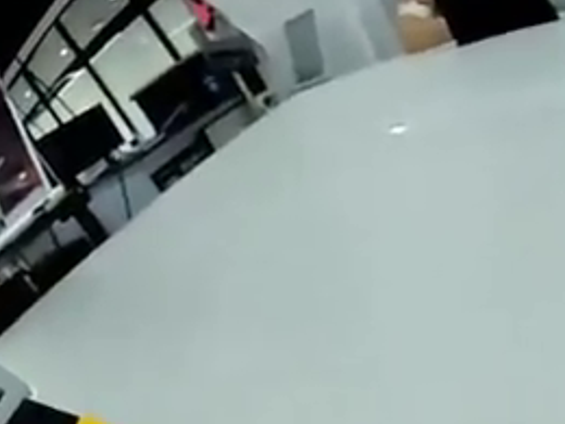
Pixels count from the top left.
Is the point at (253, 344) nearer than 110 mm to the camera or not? no
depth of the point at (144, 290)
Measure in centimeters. 43.0 cm
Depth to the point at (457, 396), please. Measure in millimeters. 152 mm
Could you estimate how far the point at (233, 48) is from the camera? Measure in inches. 93.4 in
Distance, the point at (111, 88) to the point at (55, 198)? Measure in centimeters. 341.8 cm
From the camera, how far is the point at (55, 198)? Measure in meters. 0.697 m
